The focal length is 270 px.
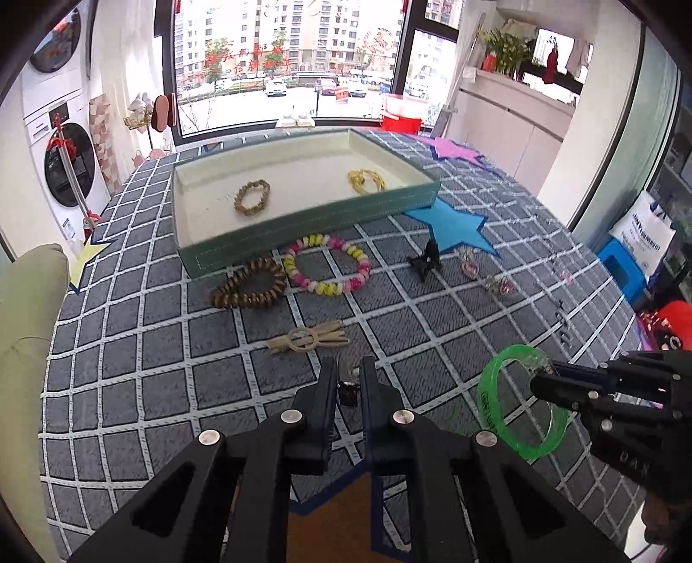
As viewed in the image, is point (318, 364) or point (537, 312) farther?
point (537, 312)

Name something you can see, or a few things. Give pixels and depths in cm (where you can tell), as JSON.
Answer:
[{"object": "braided bracelet", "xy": [252, 197]}, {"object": "silver spiked hair clip", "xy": [348, 383]}, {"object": "pink-and-yellow bead bracelet", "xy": [328, 270]}, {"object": "brown wooden bracelet", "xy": [250, 287]}, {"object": "green tray", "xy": [303, 204]}, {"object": "beige hair clip", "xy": [308, 339], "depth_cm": 17.7}]

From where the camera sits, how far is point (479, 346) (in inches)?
7.45

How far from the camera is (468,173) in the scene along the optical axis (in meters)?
0.415

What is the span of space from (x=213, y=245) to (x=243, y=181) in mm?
162

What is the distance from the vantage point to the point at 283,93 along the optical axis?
5.024ft

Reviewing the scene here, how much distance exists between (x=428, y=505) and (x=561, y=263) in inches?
14.87

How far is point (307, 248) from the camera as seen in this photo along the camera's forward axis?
0.236 metres

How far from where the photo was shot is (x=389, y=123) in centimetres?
166.8

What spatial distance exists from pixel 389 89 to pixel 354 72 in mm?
335

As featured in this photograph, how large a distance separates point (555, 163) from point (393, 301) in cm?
152.1

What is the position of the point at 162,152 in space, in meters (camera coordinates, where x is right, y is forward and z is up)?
(-1.165, 1.187, 0.898)

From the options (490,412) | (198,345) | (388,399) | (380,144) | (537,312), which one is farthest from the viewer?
(380,144)

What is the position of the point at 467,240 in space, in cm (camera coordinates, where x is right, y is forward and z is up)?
(13.3, 27.6, 6.3)

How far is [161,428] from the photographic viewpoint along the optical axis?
0.402 feet

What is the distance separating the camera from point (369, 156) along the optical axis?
378mm

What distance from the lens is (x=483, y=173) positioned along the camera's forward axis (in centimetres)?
43.2

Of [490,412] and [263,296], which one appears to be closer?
[490,412]
